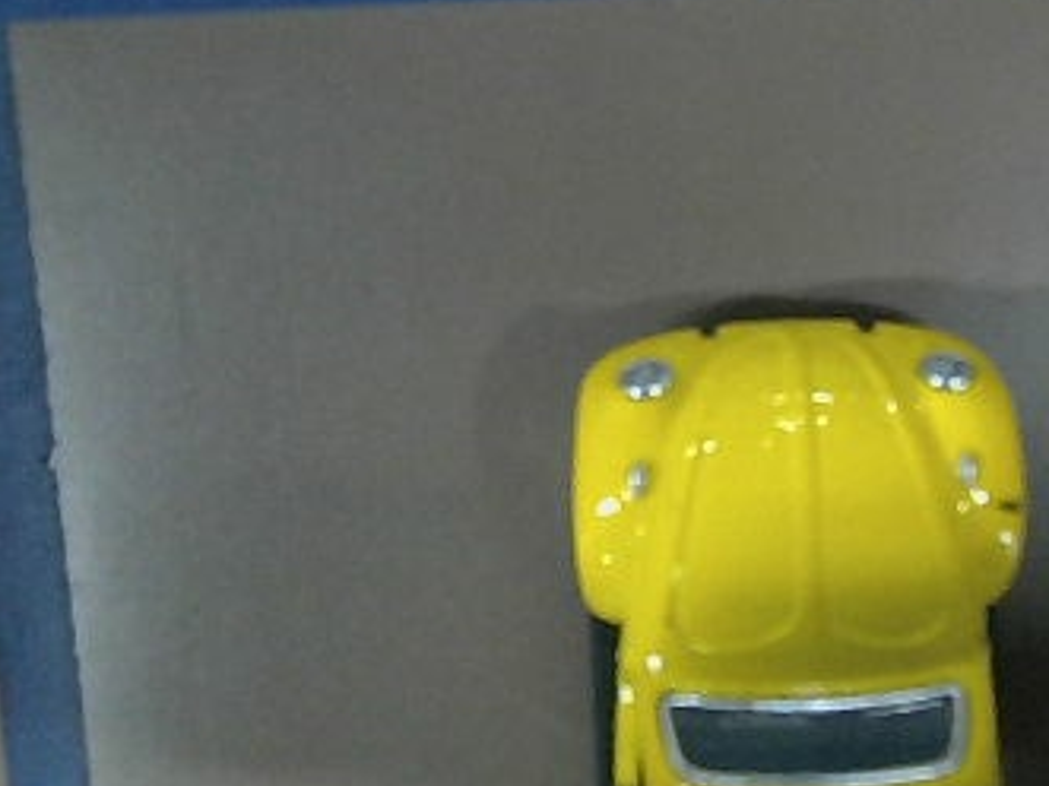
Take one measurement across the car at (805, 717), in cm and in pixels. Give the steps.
Real size ≈ 3.8 cm
Endpoints: (613, 717), (993, 717)
Size in the image = 993 - 613 = 380 px
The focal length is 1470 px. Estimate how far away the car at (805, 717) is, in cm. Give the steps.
Depth = focal length · real size / size in the image = 1470 · 3.8 / 380 = 14.7 cm
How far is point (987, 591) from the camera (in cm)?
14.8
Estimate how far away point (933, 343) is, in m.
0.154
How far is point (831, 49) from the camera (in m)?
0.172
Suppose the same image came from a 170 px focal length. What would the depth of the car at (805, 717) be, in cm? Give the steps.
Depth = focal length · real size / size in the image = 170 · 3.8 / 380 = 1.7 cm
